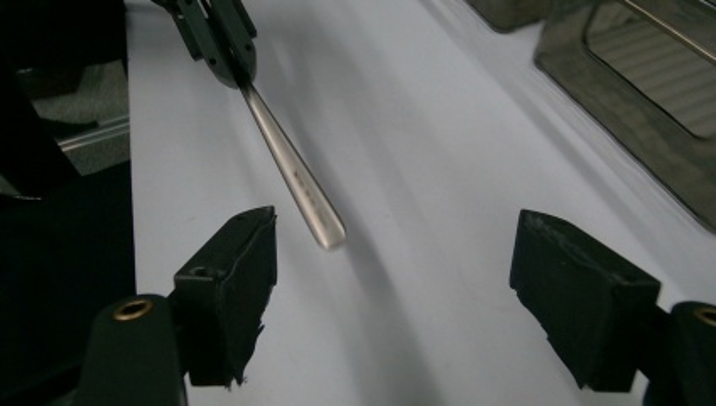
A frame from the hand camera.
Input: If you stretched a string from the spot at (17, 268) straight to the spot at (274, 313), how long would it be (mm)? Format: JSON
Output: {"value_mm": 214}
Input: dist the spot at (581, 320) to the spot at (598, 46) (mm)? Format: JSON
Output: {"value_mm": 248}
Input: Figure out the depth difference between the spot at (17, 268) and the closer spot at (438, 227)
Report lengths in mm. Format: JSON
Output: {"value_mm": 67}
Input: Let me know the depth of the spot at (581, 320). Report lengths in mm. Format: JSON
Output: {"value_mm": 71}
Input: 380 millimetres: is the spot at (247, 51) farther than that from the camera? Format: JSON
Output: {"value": false}
